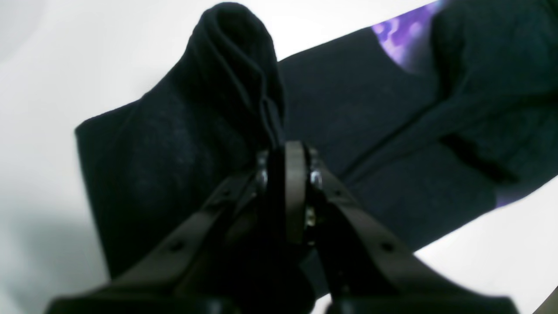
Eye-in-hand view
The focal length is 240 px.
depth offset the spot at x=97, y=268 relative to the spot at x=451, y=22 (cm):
-2.8
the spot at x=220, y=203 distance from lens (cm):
7.9
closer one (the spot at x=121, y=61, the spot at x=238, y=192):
spot at x=238, y=192
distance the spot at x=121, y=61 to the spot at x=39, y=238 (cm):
14.7
